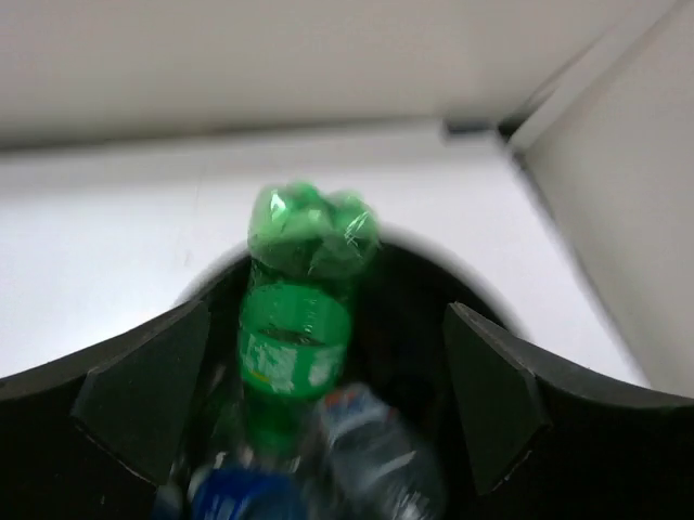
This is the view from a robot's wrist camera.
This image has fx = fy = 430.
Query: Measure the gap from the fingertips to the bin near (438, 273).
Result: 15 cm
